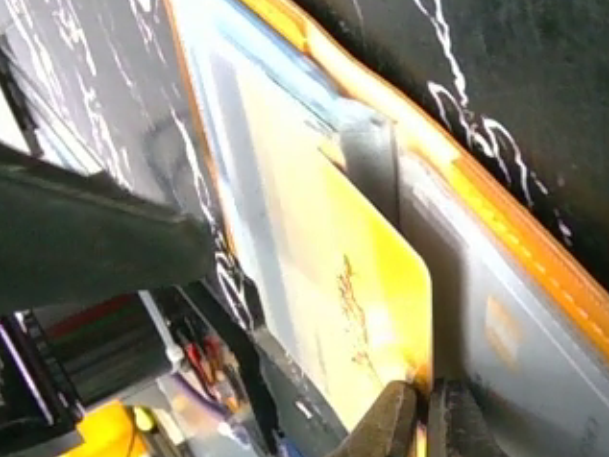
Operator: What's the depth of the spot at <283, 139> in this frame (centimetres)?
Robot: Somewhere near 15.8 cm.
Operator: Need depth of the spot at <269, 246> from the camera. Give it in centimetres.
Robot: Close to 19.5 cm.
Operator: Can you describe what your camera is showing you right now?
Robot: A yellow card or sheet with reddish handwriting-like marks is at the tips of my gripper, in front of a flat, pale item with orange edging. The surface around it is dark with white, streaky marks. Off to one side there is a cluttered area with assorted items, including something bright yellow.
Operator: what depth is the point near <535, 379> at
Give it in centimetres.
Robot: Approximately 11.4 cm.
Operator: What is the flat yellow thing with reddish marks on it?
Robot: A card or sheet
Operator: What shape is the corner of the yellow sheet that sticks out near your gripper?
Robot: Rounded
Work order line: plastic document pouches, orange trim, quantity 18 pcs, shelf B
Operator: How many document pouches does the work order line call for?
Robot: The work order line calls for 18 pcs.
